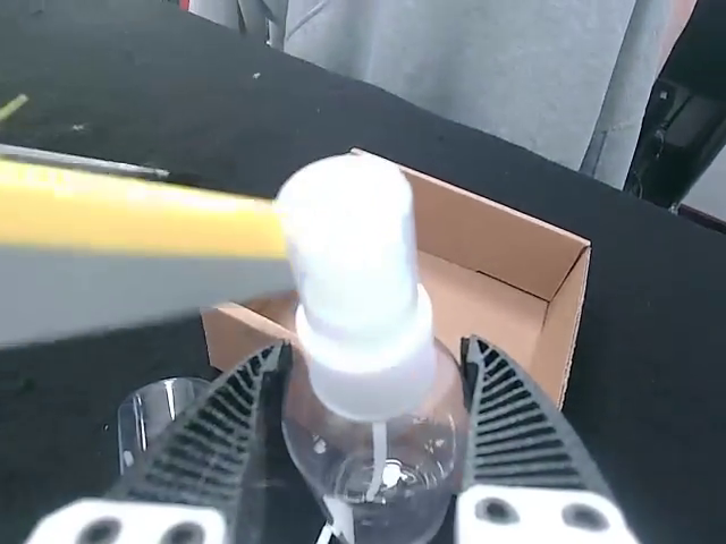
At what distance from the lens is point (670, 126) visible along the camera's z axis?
1.33m

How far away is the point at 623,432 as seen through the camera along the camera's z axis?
10.66 inches

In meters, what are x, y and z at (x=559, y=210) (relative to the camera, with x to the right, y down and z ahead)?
(0.156, -0.043, 0.399)

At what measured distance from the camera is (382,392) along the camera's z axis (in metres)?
0.10

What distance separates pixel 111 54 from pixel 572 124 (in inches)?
18.20

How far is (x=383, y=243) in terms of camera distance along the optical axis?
8.6 cm

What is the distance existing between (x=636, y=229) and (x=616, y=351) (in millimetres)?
132

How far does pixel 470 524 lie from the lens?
75 millimetres

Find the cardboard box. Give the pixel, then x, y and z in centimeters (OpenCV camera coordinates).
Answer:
[511, 278], at (9.9, 0.8, 33.1)

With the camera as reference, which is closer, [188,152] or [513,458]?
[513,458]

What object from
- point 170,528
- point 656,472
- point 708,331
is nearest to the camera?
point 170,528

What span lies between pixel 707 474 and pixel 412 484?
0.758ft

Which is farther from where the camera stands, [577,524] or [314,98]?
[314,98]

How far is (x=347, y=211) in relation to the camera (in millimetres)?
85

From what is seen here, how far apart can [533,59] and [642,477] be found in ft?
1.40

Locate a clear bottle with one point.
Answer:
(369, 448)

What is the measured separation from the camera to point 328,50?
1.968ft

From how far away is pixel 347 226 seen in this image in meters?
0.08

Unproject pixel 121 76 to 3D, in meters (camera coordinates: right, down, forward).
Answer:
(-0.200, -0.161, 0.439)
